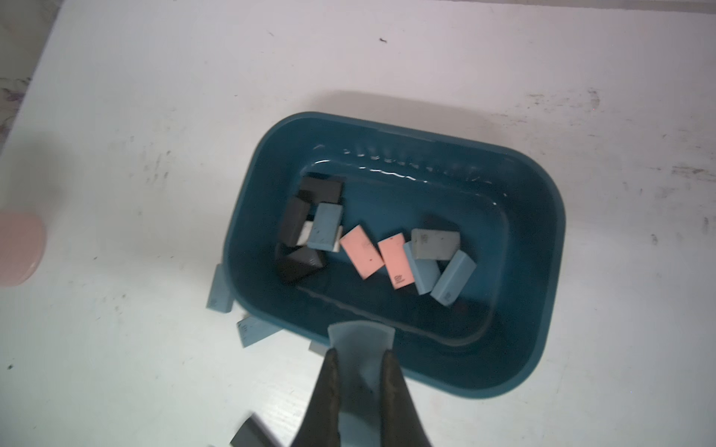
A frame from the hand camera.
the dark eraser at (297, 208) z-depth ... 25 cm
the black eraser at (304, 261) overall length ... 5 cm
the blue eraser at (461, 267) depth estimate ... 22 cm
